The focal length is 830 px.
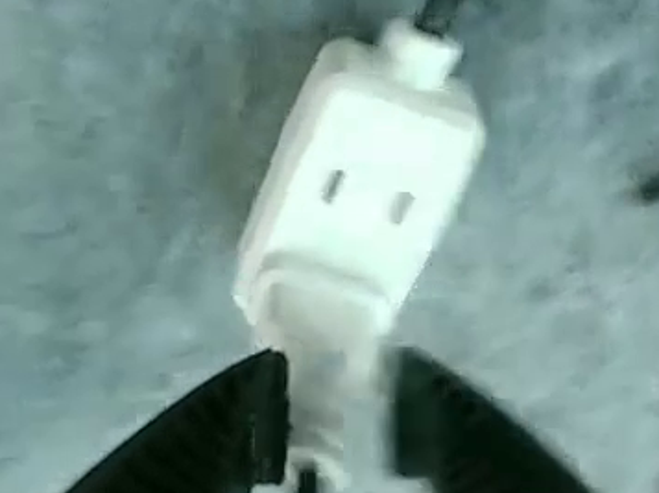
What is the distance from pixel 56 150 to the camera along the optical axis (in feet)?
0.53

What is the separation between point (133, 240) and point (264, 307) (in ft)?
0.17

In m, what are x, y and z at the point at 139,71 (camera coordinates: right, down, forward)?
(-0.034, -0.032, 0.151)

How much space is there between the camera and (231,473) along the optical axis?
0.10 meters

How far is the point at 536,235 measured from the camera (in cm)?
16.0

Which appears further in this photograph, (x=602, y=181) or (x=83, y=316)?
(x=83, y=316)

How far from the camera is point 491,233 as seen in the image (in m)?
0.16

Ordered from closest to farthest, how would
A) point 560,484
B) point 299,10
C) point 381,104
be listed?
point 560,484
point 381,104
point 299,10

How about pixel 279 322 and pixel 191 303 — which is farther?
pixel 191 303

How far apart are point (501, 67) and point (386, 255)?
0.04m

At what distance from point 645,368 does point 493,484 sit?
0.09 meters

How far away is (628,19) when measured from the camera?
13.8 centimetres

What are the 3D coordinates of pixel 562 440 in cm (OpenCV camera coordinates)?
(5.2, 4.3, 18.4)

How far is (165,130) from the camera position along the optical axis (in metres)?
0.16

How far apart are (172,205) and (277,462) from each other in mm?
68

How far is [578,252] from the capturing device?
161 millimetres

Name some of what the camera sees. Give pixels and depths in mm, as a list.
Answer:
- white socket block (362, 196): 125 mm

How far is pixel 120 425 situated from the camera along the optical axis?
0.632ft
